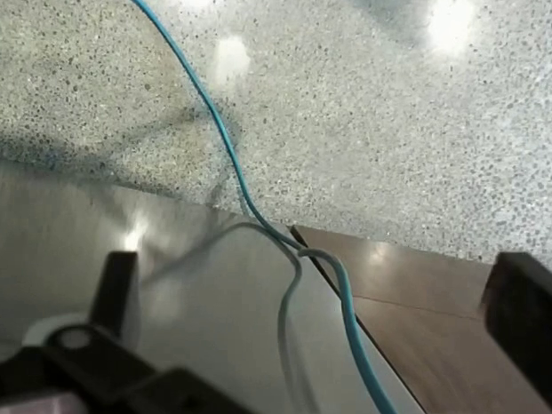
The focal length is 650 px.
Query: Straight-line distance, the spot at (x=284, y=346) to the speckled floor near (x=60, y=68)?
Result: 64.4 cm.
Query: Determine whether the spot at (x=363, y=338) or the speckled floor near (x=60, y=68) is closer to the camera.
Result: The spot at (x=363, y=338).
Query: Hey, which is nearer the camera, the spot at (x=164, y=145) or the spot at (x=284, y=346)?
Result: The spot at (x=284, y=346).
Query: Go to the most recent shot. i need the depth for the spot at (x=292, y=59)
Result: 103.3 cm.
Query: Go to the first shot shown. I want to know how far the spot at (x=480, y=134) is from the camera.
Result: 111.5 cm.
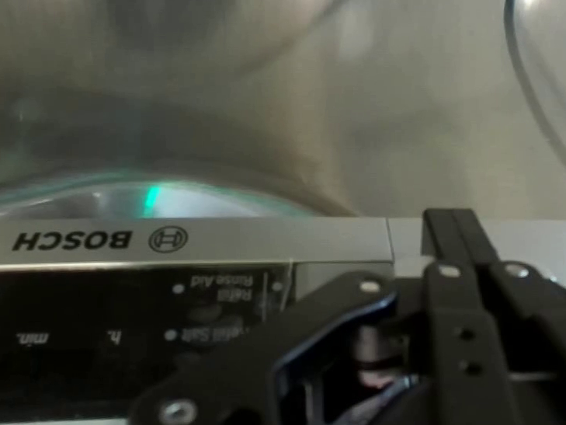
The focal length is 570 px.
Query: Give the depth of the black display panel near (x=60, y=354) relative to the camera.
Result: 15.7 cm.
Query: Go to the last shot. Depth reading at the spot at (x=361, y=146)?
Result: 26.1 cm.
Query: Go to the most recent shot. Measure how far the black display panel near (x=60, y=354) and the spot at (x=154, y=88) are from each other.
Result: 18.2 cm.
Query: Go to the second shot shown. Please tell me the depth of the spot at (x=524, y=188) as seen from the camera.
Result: 23.4 cm.
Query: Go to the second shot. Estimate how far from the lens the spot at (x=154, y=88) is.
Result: 30.7 cm.
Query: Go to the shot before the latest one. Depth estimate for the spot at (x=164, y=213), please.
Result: 89.2 cm.
